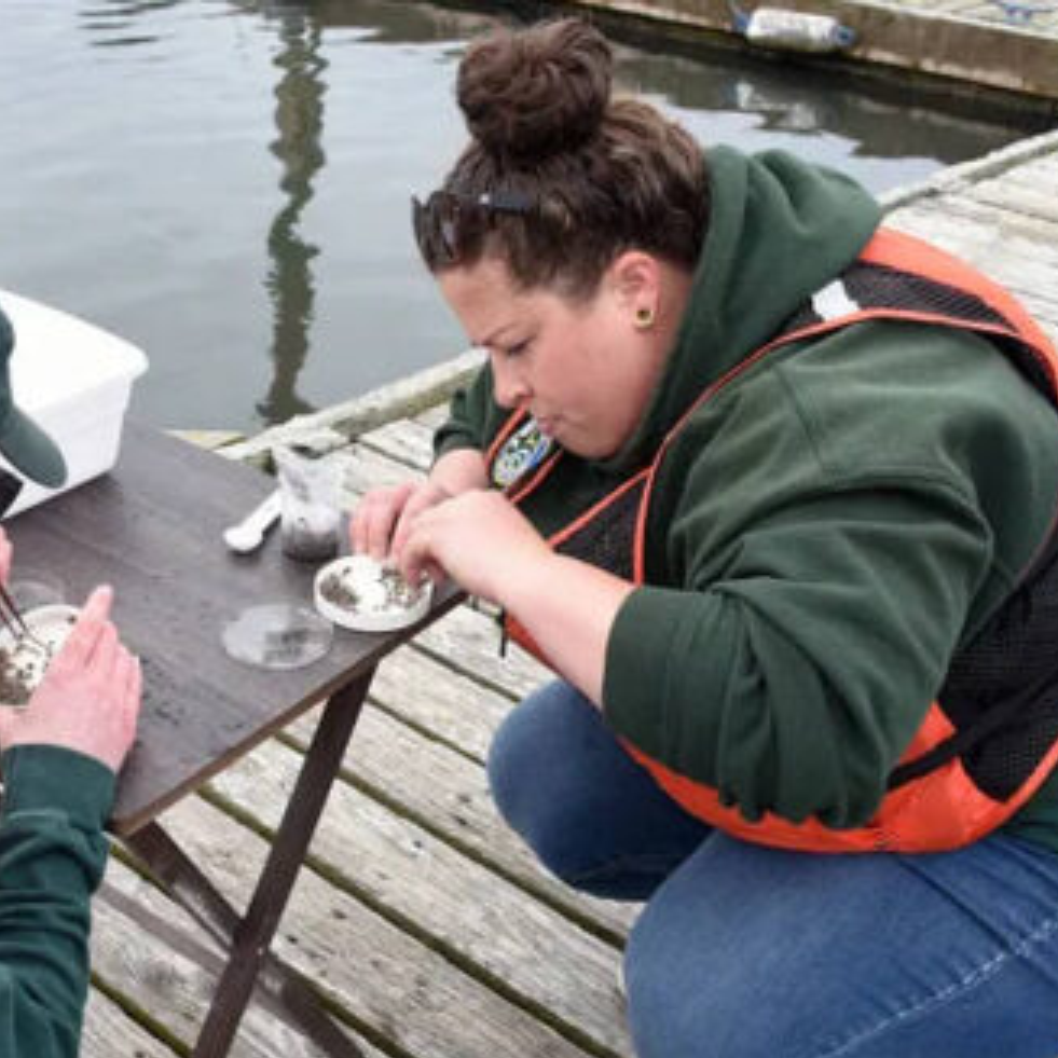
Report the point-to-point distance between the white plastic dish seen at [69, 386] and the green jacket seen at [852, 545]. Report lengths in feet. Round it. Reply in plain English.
Just about 2 ft.

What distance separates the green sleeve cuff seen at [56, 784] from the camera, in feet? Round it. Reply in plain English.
I'd estimate 4 ft.

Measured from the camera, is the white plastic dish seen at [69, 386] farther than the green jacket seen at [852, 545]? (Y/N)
Y

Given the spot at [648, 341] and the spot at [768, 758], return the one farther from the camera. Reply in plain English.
The spot at [648, 341] is the more distant one.

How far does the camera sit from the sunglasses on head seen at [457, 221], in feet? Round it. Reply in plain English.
That's 5 ft.

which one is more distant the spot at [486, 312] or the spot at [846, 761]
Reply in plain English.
The spot at [486, 312] sits farther back.

